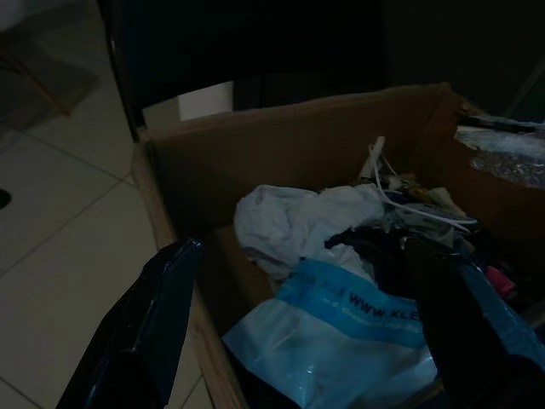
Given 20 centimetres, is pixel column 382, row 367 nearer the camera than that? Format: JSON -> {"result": false}
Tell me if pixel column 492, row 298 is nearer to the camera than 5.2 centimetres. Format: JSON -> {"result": false}
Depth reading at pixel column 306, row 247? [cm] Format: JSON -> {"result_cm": 39.6}
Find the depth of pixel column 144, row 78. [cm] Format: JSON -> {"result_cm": 42.4}
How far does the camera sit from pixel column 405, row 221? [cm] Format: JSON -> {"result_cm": 41.7}
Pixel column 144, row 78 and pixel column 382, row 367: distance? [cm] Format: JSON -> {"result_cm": 40.7}
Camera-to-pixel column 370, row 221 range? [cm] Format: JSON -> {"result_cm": 41.9}
